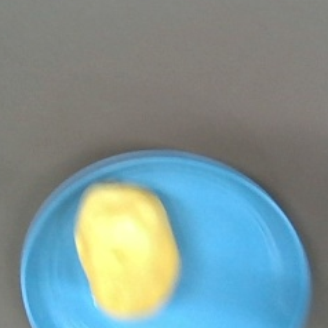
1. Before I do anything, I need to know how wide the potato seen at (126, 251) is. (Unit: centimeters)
5.9
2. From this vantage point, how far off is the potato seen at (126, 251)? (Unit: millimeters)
318
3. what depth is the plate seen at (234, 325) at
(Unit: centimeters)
39.1
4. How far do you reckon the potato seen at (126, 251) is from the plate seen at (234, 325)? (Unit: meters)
0.118
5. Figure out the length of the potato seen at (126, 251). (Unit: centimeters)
8.5
